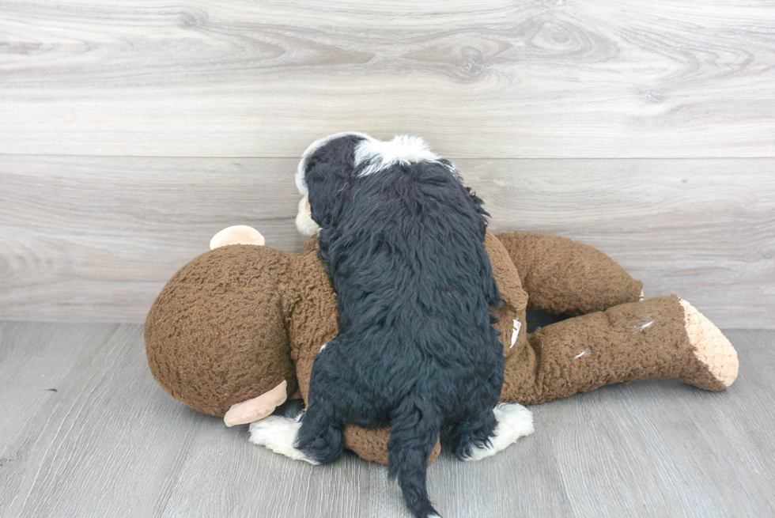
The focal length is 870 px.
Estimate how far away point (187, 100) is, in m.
1.047
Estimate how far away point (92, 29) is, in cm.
103.2
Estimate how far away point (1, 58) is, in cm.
104.9
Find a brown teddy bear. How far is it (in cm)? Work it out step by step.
Location: (292, 316)
Endpoints: (145, 330), (719, 330)
Apparent span = 719 - 145 = 574 px
Real span ~ 62.0 cm
Distance = focal length * real span / apparent span = 870 * 62.0 / 574 = 94.0 cm
